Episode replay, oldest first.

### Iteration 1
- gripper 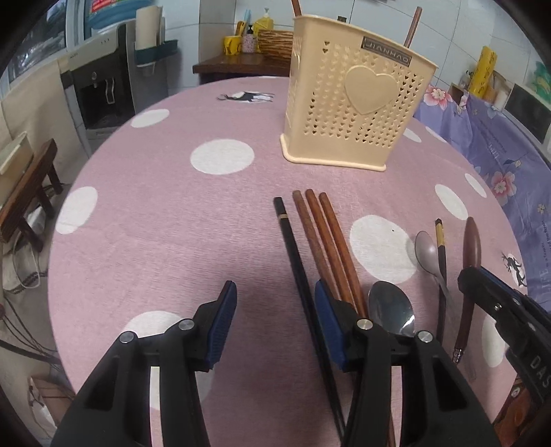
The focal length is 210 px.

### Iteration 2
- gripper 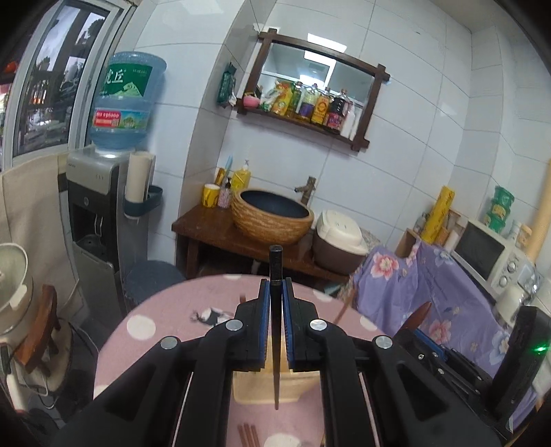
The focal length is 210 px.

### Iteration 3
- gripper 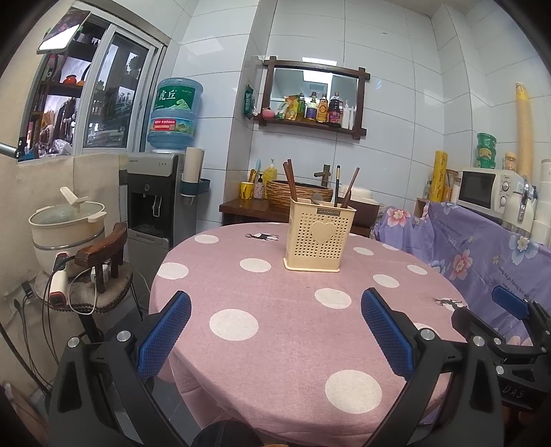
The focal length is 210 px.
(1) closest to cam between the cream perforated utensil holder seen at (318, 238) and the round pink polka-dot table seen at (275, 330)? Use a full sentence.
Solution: Of the round pink polka-dot table seen at (275, 330) and the cream perforated utensil holder seen at (318, 238), the one nearer the lens is the round pink polka-dot table.
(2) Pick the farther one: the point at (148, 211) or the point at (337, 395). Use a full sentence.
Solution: Checking the point at (148, 211) against the point at (337, 395), the farther from the camera turns out to be the point at (148, 211).
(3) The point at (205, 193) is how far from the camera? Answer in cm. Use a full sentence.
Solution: Looking through the camera, the point at (205, 193) is about 115.9 centimeters away.
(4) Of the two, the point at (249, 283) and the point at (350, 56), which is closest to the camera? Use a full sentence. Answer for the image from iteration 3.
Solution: Comparing the point at (249, 283) and the point at (350, 56), the smaller distance from the camera belongs to the point at (249, 283).
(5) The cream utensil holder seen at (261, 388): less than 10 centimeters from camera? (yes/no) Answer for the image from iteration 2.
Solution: no
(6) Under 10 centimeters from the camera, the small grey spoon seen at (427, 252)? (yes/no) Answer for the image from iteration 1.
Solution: no
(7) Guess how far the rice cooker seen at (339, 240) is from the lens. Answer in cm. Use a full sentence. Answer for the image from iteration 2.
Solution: The estimated depth of the rice cooker seen at (339, 240) from the camera is 77.9 centimeters.
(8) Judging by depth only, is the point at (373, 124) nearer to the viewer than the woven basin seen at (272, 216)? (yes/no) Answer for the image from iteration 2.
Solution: no
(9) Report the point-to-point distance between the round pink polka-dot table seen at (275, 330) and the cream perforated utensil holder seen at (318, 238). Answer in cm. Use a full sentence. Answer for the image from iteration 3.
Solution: Going straight from the round pink polka-dot table seen at (275, 330) to the cream perforated utensil holder seen at (318, 238) covers 23.8 centimeters.
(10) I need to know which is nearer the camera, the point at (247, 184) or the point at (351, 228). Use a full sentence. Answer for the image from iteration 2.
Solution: Between the point at (351, 228) and the point at (247, 184), the nearer to the camera turns out to be the point at (351, 228).
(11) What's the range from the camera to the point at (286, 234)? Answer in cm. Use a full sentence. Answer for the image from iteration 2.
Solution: The point at (286, 234) is at a depth of 86.7 centimeters.
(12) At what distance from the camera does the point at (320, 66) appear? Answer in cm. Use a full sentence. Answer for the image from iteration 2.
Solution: The range from the camera to the point at (320, 66) is 91.4 centimeters.
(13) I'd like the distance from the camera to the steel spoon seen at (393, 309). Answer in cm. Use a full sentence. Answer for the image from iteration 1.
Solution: The steel spoon seen at (393, 309) has a depth from the camera of 11.5 centimeters.
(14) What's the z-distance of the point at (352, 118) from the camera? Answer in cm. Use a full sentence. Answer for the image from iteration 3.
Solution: The camera sees the point at (352, 118) at a depth of 123.8 centimeters.
